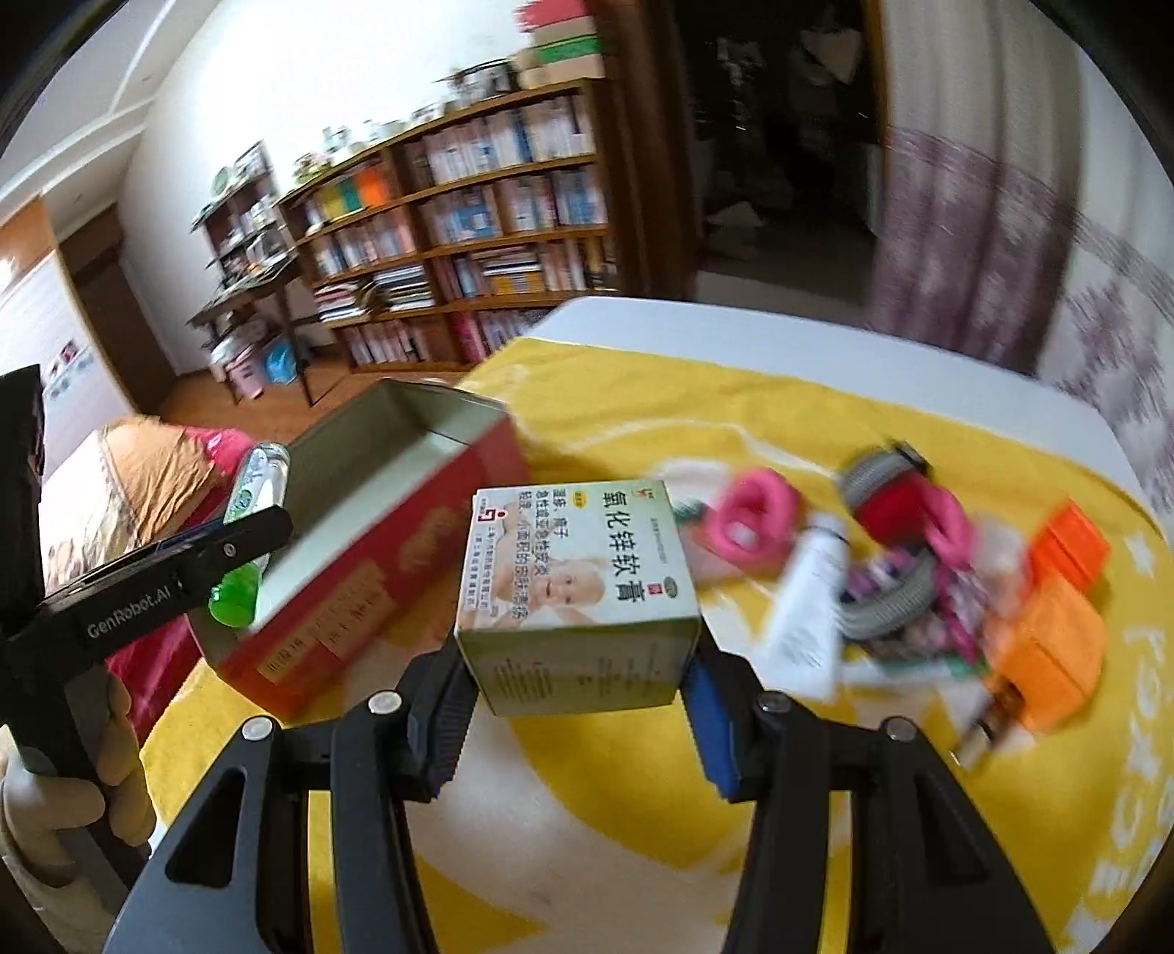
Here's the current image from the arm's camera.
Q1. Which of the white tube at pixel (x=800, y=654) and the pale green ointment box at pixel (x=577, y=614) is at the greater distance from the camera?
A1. The white tube

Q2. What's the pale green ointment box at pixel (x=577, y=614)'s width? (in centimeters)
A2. 4.8 centimeters

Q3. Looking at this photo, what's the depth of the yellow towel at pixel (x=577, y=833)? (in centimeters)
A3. 14.7 centimeters

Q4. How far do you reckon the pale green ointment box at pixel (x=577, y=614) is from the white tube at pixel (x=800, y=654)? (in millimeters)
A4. 149 millimeters

